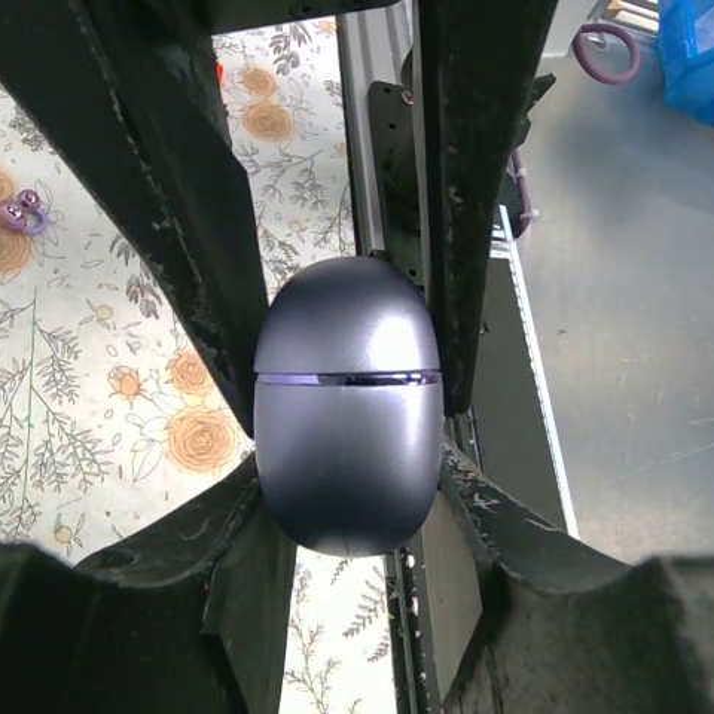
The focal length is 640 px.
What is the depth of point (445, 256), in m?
0.092
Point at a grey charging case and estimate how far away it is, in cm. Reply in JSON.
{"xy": [350, 402], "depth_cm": 8.5}
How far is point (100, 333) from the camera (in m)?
0.381
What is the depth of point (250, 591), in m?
0.080
